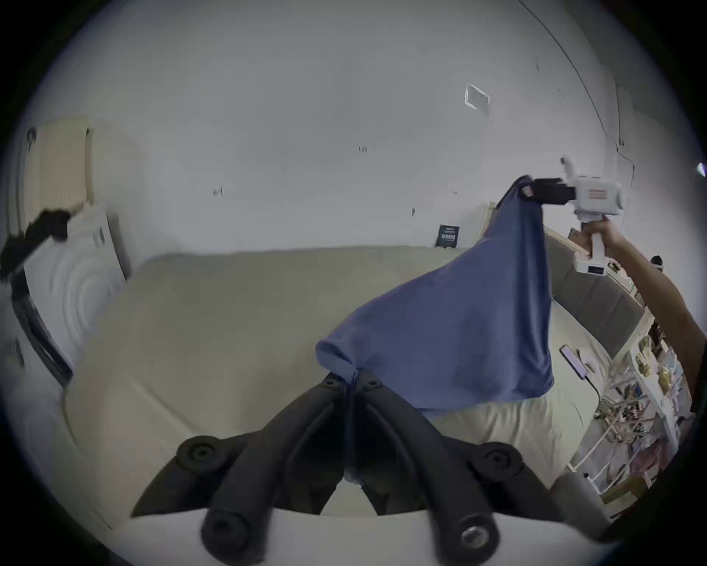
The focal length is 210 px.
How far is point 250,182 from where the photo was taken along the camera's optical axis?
0.757 m

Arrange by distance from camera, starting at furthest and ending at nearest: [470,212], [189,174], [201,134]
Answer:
[470,212] > [189,174] > [201,134]

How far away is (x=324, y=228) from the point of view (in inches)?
38.48

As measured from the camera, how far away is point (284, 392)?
1.187 feet

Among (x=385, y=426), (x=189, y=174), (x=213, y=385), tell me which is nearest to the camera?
(x=385, y=426)

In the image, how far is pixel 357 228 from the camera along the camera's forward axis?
1.030m

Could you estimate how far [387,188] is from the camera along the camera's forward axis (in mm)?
963

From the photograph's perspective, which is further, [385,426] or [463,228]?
[463,228]

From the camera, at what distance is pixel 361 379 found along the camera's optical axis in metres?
0.102

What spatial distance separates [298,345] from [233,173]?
76.3cm

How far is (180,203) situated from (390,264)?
998mm

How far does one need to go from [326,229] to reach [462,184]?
860 mm

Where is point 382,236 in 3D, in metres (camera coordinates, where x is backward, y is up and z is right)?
(-1.099, 0.256, 0.151)

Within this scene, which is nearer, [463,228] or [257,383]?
[257,383]

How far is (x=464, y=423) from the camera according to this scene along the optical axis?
1.093 feet

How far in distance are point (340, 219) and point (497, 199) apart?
1155 mm

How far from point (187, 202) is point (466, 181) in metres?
1.494

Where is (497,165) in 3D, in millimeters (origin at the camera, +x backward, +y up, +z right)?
(-1038, 797, 962)

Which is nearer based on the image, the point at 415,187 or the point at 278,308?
the point at 278,308

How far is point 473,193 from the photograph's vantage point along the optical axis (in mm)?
1110

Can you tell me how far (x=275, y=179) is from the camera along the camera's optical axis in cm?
78.8

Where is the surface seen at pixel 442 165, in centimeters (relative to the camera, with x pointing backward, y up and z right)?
(-96.3, 65.2, 48.5)

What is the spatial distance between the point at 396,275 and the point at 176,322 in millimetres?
767
